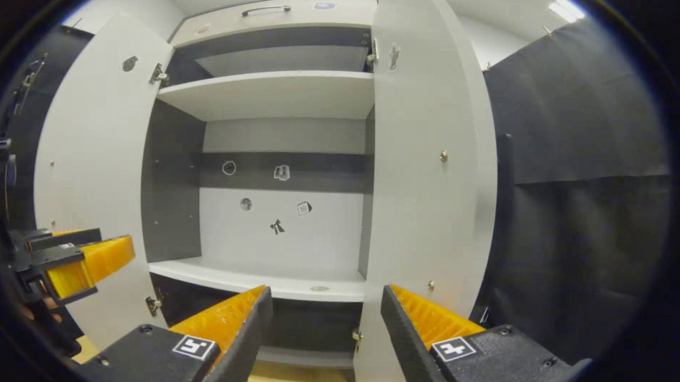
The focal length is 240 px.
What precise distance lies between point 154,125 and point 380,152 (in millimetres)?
496

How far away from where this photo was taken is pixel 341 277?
529mm

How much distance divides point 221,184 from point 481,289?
1224 mm

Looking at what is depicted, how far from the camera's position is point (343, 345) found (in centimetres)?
49.8

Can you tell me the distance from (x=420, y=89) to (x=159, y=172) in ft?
1.819

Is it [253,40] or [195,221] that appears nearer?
[253,40]

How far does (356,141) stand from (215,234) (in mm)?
522

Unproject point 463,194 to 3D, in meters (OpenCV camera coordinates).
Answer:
(0.068, 0.002, 0.115)

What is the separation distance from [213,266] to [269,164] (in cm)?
35.1

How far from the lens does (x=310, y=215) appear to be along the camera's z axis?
626 mm

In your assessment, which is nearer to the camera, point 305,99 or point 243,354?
point 243,354

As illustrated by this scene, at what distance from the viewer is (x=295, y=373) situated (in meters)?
0.436

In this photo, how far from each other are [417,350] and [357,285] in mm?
419

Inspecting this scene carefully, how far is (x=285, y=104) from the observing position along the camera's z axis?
19.97 inches

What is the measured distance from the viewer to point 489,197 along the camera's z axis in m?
0.101

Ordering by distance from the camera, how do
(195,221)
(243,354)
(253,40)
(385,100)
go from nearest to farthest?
(243,354), (385,100), (253,40), (195,221)

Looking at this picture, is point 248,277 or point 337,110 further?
point 337,110

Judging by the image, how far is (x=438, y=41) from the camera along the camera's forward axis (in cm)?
12.1

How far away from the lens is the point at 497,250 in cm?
87.2

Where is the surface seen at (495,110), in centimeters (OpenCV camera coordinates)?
(79.4, -47.1, 90.5)

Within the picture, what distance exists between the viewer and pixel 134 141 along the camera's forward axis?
31.9 centimetres

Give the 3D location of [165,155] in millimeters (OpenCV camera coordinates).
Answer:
(-421, -105, 437)

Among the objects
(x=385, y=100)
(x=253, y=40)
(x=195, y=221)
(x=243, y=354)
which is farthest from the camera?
(x=195, y=221)
